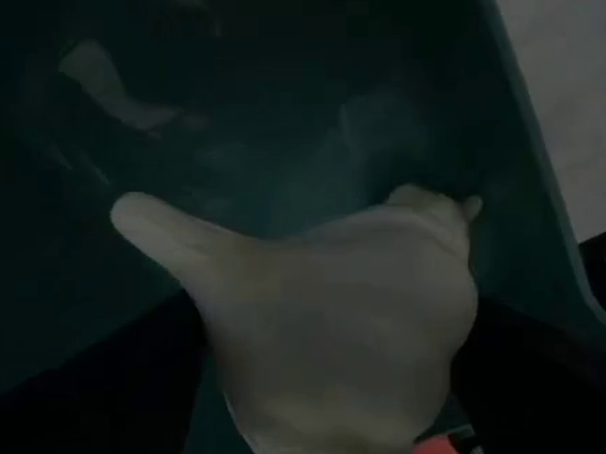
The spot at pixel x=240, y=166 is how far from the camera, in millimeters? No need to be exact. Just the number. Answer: 168
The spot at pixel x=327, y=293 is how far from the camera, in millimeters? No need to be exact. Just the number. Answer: 85
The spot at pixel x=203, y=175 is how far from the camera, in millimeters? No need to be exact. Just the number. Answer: 168
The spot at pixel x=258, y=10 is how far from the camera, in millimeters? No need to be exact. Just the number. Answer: 137
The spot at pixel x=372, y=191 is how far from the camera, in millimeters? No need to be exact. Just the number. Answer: 181
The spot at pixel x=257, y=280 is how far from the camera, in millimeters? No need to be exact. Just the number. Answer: 88
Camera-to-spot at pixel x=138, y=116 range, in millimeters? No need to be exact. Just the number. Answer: 151
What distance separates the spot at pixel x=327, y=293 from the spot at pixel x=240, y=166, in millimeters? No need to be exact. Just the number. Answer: 94
